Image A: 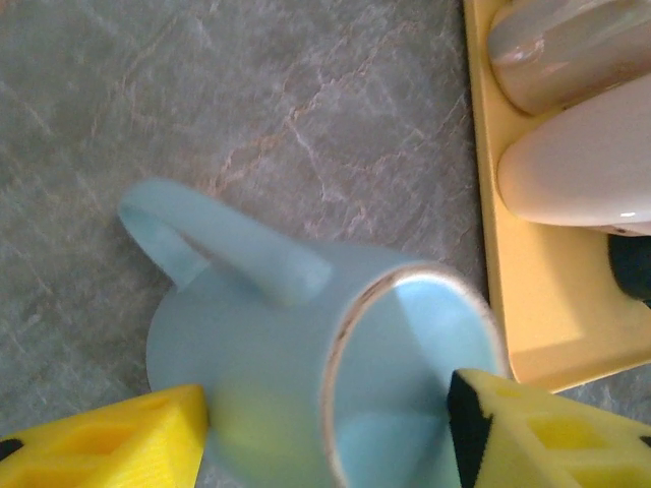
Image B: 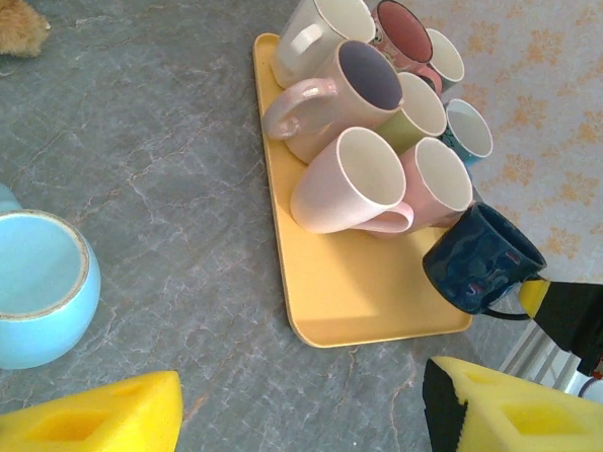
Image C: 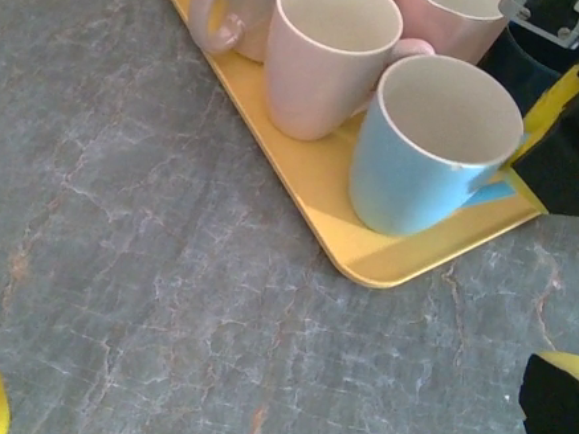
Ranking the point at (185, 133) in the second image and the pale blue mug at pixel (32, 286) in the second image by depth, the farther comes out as the point at (185, 133) in the second image.
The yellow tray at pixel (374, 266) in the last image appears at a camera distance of 354 millimeters.
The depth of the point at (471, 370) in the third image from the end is 88 millimeters.
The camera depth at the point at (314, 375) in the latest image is 314 millimeters.
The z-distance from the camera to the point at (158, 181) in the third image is 354 millimeters.
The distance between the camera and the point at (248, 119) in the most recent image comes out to 382 millimeters.
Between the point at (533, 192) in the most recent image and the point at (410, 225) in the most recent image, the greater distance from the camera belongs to the point at (410, 225) in the most recent image.
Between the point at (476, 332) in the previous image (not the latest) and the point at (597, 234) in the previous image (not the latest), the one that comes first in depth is the point at (476, 332) in the previous image (not the latest).
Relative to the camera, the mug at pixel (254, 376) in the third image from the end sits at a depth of 85 millimeters.
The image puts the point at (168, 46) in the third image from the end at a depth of 170 millimeters.
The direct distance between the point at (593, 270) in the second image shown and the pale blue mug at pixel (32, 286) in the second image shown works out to 753 millimeters.
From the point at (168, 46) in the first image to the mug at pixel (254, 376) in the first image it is 150 millimeters.
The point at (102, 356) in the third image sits 292 millimeters from the camera.
